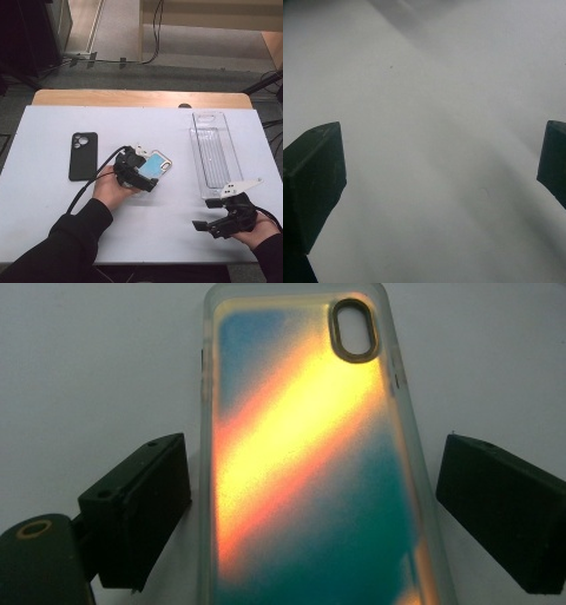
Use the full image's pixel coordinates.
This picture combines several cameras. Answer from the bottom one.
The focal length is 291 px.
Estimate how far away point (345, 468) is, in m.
0.103
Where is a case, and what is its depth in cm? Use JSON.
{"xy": [307, 470], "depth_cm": 10.3}
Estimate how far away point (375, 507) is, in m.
0.099
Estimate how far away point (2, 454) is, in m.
0.102
